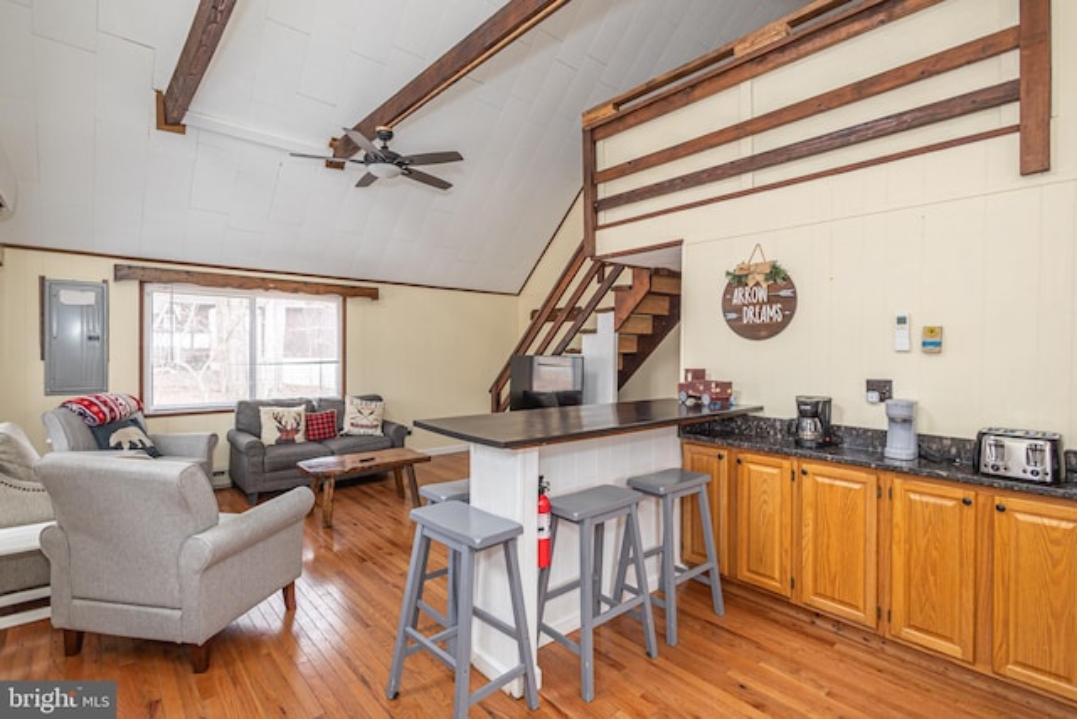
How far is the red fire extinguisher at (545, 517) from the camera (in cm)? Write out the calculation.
Edge pixels: (544, 475), (544, 569)
Physical size ≈ 40.5 cm
Size in the image = 569 − 475 = 94 px
Focal length ≈ 530 px
Depth = focal length × physical size ÷ size in the image = 530 × 40.5 ÷ 94 = 228.4 cm
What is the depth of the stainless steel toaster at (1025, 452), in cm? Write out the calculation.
Edge pixels: (974, 452), (1065, 459)
Physical size ≈ 37.1 cm
Size in the image = √((1065 − 974)² + (459 − 452)²) = 91 px
Depth = focal length × physical size ÷ size in the image = 530 × 37.1 ÷ 91 = 216.1 cm
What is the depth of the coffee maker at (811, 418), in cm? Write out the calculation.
Edge pixels: (813, 395), (813, 447)
Physical size ≈ 27.7 cm
Size in the image = 447 − 395 = 52 px
Depth = focal length × physical size ÷ size in the image = 530 × 27.7 ÷ 52 = 282.3 cm
